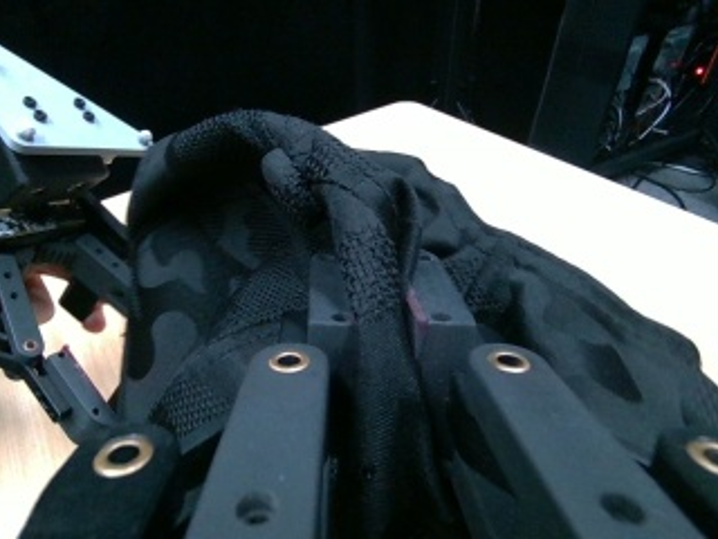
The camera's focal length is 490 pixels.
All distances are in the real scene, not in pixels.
> I'm wondering how far point <261, 400> is from point <481, 59>.
Approximately 1.63 m.
> I'm wondering how far point <481, 46> is from point <663, 315>.
Approximately 1.34 m.
> I'm wondering how far point <568, 59> is from point <656, 81>.
Approximately 0.46 m.
